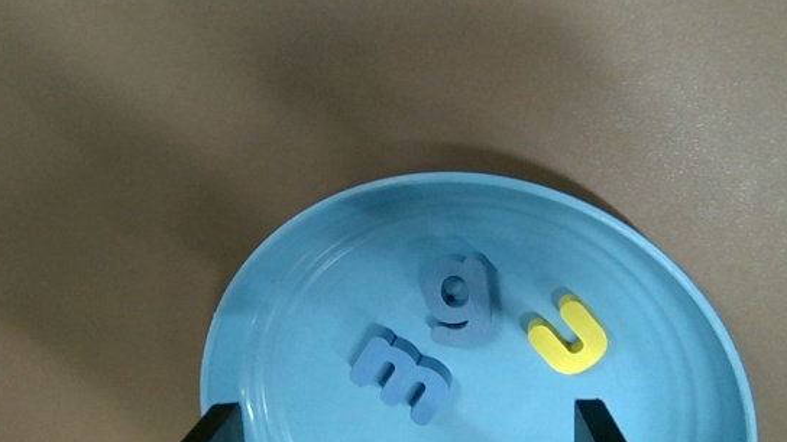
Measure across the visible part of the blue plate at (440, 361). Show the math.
True size ≈ 18.5 cm
Edges: (203, 361), (739, 361)
Size in the image = 739 - 203 = 536 px
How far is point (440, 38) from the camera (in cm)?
18.9
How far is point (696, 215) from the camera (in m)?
0.189
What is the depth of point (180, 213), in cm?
22.1
